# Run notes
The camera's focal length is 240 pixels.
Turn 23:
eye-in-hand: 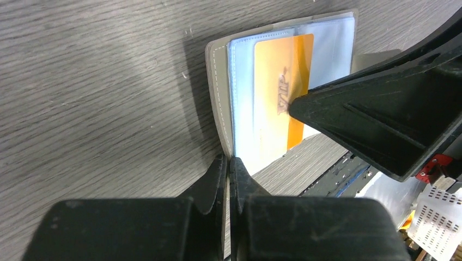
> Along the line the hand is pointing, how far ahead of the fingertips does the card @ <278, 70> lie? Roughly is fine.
Still 0.04 m.
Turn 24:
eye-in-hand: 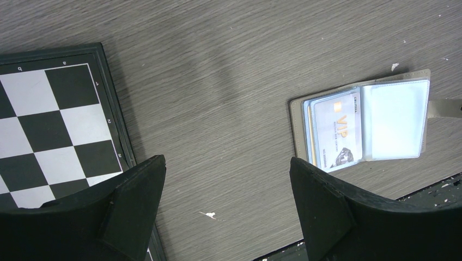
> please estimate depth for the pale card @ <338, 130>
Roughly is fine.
Around 0.27 m.
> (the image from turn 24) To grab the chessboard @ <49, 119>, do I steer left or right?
Pretty sure it's left.
